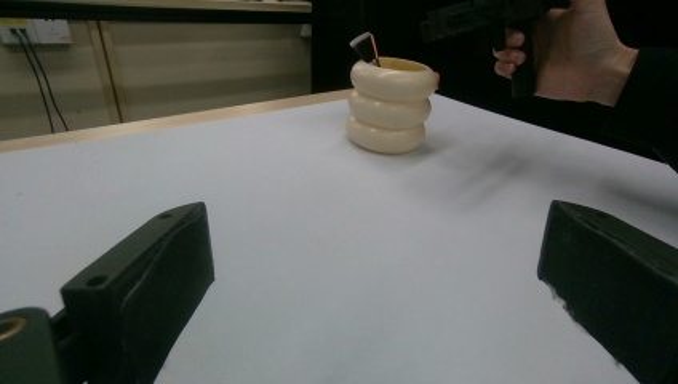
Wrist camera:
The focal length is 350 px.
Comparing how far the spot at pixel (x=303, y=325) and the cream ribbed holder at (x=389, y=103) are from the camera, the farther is the cream ribbed holder at (x=389, y=103).
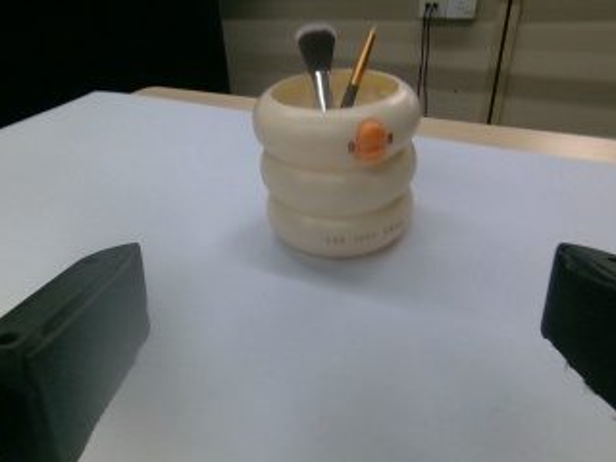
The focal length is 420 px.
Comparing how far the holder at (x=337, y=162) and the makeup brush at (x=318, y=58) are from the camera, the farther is the makeup brush.
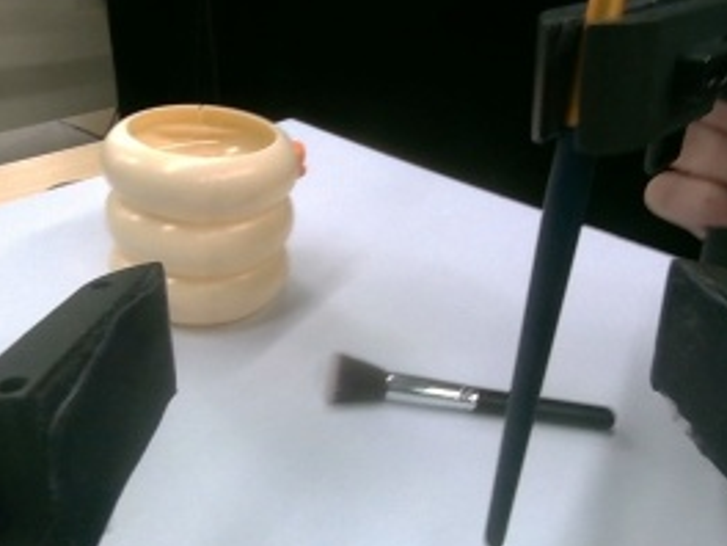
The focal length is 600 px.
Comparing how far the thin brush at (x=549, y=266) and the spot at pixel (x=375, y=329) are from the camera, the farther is the spot at pixel (x=375, y=329).
